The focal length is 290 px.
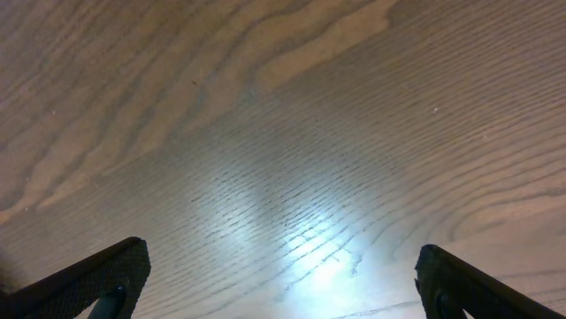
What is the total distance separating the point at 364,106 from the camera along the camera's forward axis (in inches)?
8.11

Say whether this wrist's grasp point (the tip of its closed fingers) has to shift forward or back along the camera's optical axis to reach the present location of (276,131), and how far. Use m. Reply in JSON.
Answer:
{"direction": "forward", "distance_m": 0.122}

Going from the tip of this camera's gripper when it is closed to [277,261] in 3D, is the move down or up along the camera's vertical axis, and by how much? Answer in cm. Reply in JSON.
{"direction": "down", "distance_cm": 5.7}

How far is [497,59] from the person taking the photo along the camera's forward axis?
190 mm

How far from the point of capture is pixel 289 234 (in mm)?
245

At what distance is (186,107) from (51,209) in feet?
0.527

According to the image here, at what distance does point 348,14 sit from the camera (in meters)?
0.187

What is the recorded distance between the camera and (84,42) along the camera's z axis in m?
0.203

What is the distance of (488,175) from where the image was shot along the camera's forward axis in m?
0.217

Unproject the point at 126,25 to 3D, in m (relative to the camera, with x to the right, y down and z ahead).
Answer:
(-0.107, -0.092, 0.198)

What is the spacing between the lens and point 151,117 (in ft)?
0.717

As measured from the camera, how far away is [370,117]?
208 millimetres

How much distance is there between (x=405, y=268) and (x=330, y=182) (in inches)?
4.17

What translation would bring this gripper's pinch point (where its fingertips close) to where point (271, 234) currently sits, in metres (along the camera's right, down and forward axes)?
(-0.008, 0.030, 0.151)

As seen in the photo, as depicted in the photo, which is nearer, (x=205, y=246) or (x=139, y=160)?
(x=139, y=160)

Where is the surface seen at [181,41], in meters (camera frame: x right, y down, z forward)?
(-0.069, -0.082, 0.199)

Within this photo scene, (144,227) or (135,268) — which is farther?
(144,227)

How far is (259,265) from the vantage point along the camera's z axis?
0.845 feet

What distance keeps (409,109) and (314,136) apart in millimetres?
70

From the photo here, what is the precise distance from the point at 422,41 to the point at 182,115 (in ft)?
0.579

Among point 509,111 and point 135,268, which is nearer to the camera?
point 135,268

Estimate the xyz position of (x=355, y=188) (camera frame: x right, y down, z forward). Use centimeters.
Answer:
(6.0, 2.4, 22.7)

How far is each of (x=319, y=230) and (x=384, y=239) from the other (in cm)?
5.5

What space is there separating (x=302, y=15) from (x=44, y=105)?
8.13 inches

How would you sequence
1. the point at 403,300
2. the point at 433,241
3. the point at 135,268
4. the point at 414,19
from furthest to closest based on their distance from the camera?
1. the point at 403,300
2. the point at 433,241
3. the point at 414,19
4. the point at 135,268

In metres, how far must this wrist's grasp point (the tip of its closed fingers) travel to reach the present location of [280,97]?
0.138

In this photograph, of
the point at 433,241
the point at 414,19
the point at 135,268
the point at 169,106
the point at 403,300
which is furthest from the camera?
the point at 403,300
